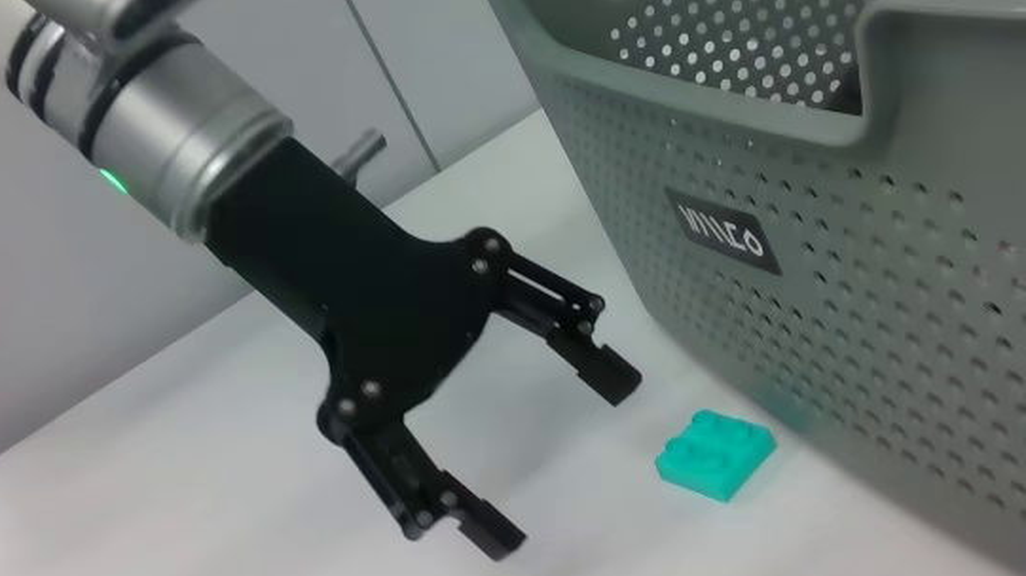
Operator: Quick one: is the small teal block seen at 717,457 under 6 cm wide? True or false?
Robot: True
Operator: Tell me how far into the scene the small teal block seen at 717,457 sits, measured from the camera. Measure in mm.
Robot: Approx. 411 mm
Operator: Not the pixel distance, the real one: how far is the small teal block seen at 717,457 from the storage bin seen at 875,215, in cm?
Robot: Approx. 16.3 cm
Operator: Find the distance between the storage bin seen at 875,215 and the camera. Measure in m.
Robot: Approx. 0.274 m
